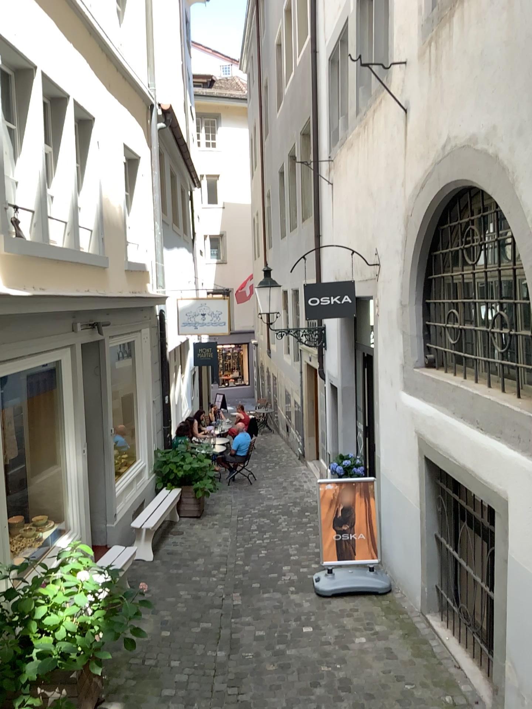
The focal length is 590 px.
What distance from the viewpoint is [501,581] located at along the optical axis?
380 centimetres

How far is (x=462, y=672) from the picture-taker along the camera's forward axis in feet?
14.8

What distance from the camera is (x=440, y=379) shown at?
15.9 feet

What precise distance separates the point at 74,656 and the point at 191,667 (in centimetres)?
114

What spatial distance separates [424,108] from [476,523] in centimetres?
316

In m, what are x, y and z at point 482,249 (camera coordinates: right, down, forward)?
(1.53, -0.73, 4.21)

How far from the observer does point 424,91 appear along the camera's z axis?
461 cm

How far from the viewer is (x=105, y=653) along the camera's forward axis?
13.1 feet

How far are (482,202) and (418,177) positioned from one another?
0.71 m

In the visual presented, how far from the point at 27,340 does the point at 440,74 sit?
380cm

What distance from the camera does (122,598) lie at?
424 cm

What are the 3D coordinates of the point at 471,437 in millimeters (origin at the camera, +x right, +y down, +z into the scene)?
(1438, 601, 4180)

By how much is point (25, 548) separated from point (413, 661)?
10.6ft

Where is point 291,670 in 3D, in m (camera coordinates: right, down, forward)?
(0.18, 2.46, 4.59)

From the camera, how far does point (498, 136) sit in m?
3.43

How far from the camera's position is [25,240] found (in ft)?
16.0

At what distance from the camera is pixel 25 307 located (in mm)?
4535
